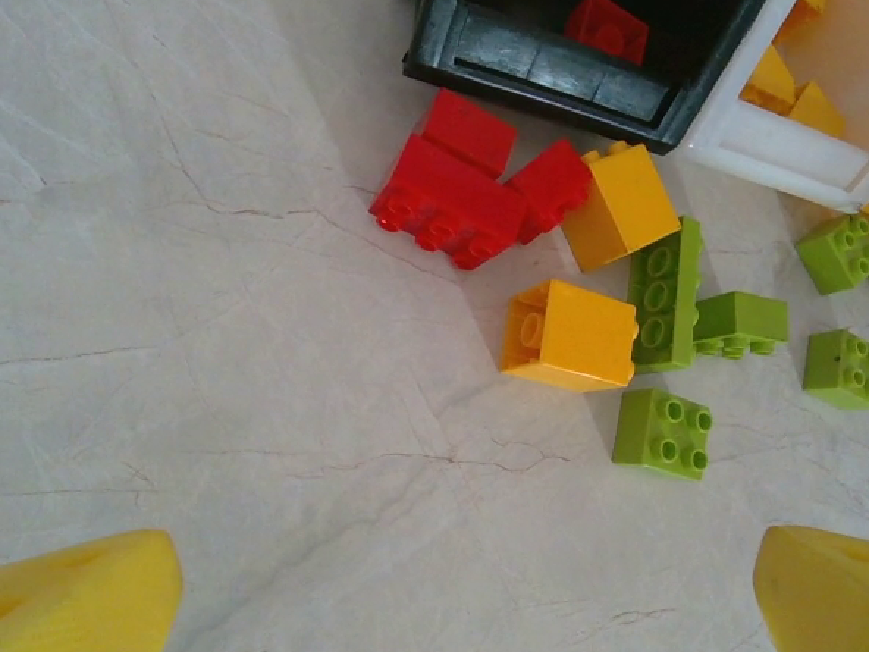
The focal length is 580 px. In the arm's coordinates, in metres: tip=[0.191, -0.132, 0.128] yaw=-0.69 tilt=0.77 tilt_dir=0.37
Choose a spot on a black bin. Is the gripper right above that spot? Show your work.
Black bin: pixel (587, 75)
Going straight down, the gripper lands at: (319, 508)
Error right in the image ≈ 0.085 m
Error up in the image ≈ 0.157 m
Image right, in the arm's axes = (cos(yaw), sin(yaw)) = (cos(-0.69), sin(-0.69)) = (0.771, -0.637)
Image up, in the arm's axes = (-sin(yaw), cos(yaw)) = (0.637, 0.771)
Move = error right × image right + error up × image up = 0.085 × (0.771, -0.637) + 0.157 × (0.637, 0.771) = (0.166, 0.067) m
Target = tip + move = (0.191, -0.132) + (0.166, 0.067) = (0.357, -0.065) m
Distance to move = √(0.166² + 0.067²) = 0.179 m
Lined up (within 0.02 m)? 0.179 ≥ 0.02, so no
